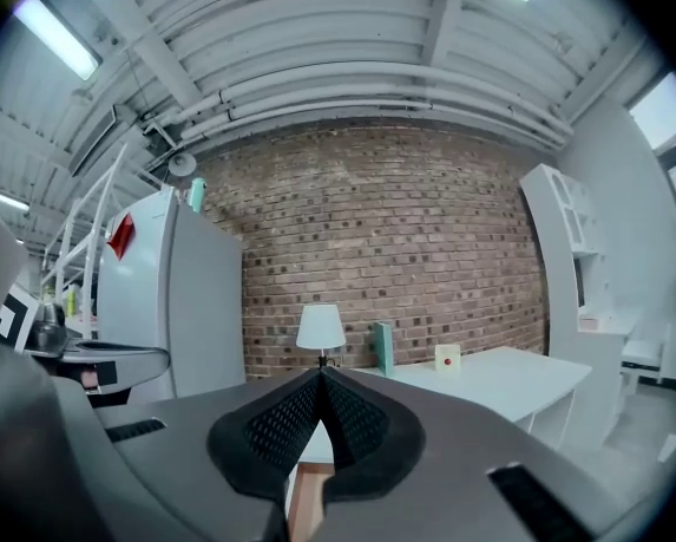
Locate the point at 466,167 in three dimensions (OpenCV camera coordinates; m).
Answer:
(0.923, -0.745, 1.036)

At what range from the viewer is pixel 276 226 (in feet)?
3.241

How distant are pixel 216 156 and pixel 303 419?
1.717 meters

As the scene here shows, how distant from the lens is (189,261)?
20.28 inches

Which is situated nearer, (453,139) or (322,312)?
(322,312)

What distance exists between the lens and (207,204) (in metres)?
1.030

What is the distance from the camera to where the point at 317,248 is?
3.152 feet

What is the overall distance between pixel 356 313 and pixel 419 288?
363 mm

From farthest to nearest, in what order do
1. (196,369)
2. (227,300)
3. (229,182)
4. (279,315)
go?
(229,182) → (279,315) → (227,300) → (196,369)

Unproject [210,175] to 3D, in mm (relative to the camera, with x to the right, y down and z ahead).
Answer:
(-949, -740, 1074)

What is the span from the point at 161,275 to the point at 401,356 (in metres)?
1.073

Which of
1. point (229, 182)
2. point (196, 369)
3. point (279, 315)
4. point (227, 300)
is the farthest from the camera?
point (229, 182)

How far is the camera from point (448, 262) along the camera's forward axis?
0.932m

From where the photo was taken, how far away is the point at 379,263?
0.940 metres

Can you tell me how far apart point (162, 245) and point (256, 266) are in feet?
1.863

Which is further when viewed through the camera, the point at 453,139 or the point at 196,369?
the point at 453,139

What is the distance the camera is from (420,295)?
907 mm

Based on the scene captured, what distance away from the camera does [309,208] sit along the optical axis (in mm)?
1001

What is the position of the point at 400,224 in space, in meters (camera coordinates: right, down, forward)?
(0.355, -0.261, 0.973)

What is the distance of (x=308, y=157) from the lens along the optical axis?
3.491 ft

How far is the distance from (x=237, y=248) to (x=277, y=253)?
22.0cm

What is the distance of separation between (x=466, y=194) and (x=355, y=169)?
746 millimetres

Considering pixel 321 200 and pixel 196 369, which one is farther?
pixel 321 200
